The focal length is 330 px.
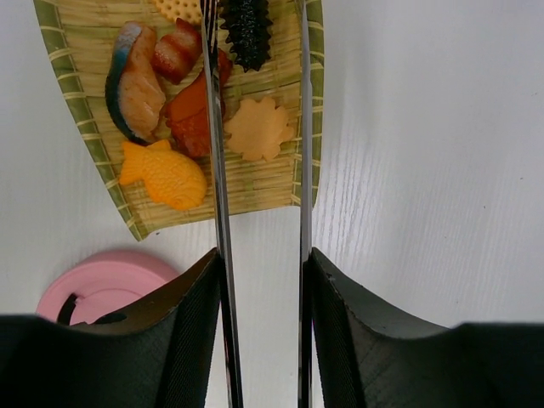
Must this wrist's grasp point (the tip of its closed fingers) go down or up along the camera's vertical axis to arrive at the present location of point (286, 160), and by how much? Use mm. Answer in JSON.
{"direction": "up", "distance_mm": 51}

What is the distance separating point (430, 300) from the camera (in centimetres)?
27.7

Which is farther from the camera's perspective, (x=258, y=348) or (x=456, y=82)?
(x=258, y=348)

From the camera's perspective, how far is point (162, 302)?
3.33 inches

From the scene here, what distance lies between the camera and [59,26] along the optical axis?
19.8 cm

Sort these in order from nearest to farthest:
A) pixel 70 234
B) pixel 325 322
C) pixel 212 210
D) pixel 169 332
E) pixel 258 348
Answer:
pixel 169 332, pixel 325 322, pixel 212 210, pixel 70 234, pixel 258 348

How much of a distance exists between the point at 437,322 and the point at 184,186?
23.6 cm

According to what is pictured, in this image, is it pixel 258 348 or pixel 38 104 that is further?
pixel 258 348

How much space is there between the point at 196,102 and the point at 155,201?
68 millimetres

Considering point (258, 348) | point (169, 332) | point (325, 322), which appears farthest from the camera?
point (258, 348)

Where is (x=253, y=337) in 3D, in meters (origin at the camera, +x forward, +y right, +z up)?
(0.276, -0.015, -0.109)

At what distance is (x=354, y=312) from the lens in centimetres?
7.9

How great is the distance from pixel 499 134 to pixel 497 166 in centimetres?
2.4

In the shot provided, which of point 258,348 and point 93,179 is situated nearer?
point 93,179

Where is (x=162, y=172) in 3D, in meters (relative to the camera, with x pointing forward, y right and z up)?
(0.210, -0.069, 0.022)

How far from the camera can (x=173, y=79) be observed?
221 mm

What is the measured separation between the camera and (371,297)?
3.60 inches

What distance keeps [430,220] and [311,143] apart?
12.3 cm

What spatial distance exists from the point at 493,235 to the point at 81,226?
32.7cm

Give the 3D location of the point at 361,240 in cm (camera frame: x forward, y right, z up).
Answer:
(26.4, 7.1, -2.6)

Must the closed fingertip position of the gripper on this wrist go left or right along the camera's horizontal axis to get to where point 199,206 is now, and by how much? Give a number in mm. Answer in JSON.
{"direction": "left", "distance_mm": 46}

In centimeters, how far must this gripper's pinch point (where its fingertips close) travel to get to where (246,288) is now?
12.8

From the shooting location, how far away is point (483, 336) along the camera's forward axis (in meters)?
0.033

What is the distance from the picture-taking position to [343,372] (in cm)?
7.2

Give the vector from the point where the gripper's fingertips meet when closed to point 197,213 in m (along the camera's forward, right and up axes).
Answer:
(0.080, -0.047, 0.015)

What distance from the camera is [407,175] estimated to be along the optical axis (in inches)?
10.07

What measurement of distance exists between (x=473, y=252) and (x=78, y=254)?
315 mm
